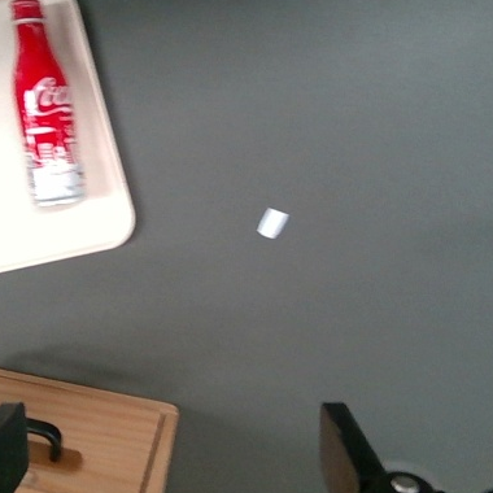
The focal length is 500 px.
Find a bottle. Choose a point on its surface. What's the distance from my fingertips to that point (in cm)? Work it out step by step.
Where the fingertips would meet: pixel (167, 412), depth ≈ 15.5 cm
Bottle: pixel (42, 87), depth ≈ 46.7 cm
Ahead = object depth − fingertip depth = 46.7 − 15.5 = 31.2 cm
Right of the fingertips ≈ -13.8 cm
Down from the fingertips ≈ -19.7 cm
Straight-line distance = √(ahead² + right² + down²) = √(31.2² + (-13.8)² + (-19.7)²) = 39.4 cm
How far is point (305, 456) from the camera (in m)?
0.59
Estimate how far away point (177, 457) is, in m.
0.60
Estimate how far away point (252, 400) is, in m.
0.57
